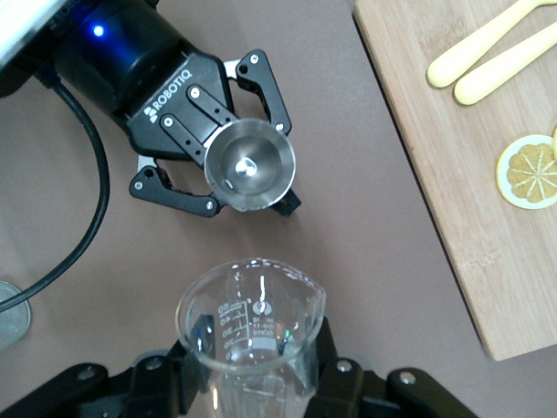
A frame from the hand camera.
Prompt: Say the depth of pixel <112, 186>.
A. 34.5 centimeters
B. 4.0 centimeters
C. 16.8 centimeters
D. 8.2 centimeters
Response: A

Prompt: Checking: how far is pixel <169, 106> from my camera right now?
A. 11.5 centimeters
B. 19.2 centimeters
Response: B

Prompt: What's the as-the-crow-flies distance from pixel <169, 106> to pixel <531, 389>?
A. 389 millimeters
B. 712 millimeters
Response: A

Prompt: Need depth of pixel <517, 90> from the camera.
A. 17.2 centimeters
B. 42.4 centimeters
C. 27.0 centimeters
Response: C

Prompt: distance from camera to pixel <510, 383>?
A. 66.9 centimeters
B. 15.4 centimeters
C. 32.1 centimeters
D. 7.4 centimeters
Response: C

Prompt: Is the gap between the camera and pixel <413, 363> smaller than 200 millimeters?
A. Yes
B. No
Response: B

